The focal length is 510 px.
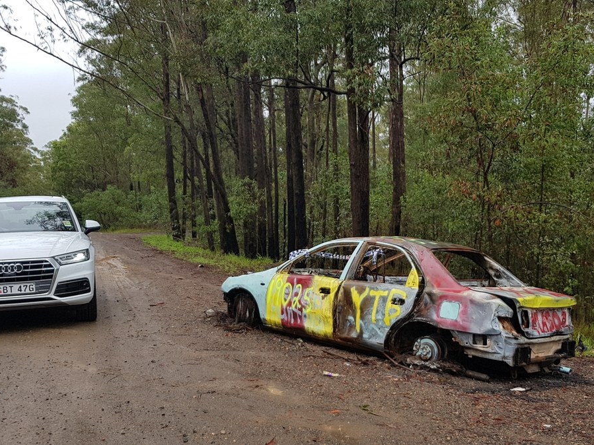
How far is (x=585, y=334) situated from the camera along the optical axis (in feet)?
25.0

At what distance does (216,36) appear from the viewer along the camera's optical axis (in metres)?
15.8

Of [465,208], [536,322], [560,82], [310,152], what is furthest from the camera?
[310,152]

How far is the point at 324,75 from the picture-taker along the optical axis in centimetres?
2056

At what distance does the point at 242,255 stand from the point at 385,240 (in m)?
15.3

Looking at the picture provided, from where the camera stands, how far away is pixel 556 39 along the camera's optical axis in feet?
24.5

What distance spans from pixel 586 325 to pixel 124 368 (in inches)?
275

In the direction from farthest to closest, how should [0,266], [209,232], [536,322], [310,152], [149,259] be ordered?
[310,152] > [209,232] > [149,259] > [0,266] > [536,322]

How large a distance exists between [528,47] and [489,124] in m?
11.9

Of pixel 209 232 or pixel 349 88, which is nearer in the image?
pixel 349 88

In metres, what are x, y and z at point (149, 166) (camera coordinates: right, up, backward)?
(-10.59, 4.03, -37.36)

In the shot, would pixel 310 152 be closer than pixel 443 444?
No

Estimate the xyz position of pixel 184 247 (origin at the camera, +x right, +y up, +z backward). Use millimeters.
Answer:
(-5454, -1238, -25169)

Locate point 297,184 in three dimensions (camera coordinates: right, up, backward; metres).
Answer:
(0.01, 1.27, -17.10)

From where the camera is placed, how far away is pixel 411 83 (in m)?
29.6

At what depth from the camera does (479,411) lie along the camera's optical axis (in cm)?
407

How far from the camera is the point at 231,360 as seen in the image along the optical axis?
18.2ft

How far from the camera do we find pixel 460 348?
4.99 m

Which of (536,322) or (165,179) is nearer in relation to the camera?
(536,322)

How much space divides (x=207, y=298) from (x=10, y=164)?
39073mm

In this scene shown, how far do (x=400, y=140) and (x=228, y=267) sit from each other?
6.84 m

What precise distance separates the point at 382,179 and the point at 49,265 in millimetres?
14106

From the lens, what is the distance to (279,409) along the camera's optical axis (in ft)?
13.4
